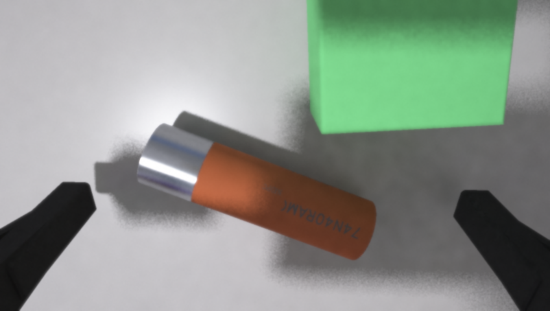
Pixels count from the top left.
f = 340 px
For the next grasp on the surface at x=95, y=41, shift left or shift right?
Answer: left
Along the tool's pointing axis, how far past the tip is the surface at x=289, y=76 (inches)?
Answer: 0.6
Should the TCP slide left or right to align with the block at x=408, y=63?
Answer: right
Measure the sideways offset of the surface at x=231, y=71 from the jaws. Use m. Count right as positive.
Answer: -0.013
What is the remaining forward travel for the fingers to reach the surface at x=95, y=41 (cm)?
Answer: 1.9
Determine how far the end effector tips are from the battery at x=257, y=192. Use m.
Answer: 0.011
